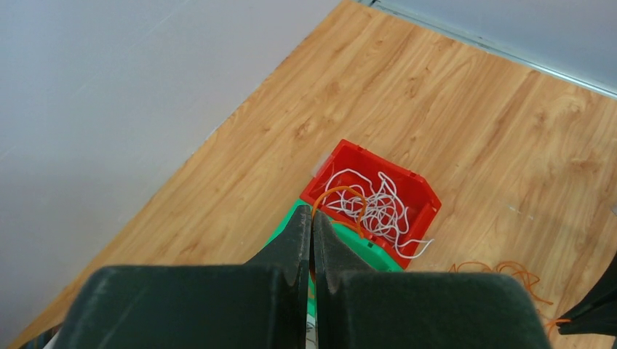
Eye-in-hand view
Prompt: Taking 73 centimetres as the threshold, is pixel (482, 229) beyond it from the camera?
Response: No.

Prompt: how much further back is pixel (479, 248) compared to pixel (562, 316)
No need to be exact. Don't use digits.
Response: Sixteen centimetres.

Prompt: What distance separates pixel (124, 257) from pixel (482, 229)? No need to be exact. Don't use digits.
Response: Sixty centimetres.

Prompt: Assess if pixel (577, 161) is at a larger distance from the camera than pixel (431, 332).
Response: Yes.

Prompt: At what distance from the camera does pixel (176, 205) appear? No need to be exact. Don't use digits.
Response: Fifty-seven centimetres.

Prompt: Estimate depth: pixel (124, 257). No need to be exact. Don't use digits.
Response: Fifty-four centimetres.

